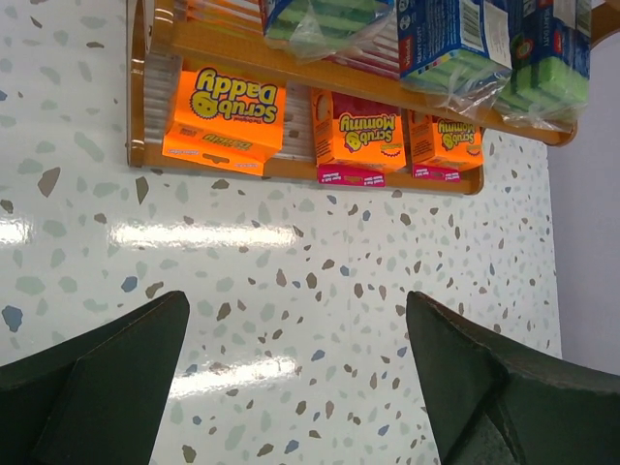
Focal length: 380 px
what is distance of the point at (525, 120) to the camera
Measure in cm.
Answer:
39.3 cm.
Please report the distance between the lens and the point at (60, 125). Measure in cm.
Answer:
33.1 cm.
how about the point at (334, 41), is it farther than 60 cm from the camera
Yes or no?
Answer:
No.
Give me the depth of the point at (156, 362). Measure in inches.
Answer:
4.6 in.
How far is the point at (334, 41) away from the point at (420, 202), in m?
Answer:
0.344 m.
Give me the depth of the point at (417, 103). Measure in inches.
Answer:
13.3 in.
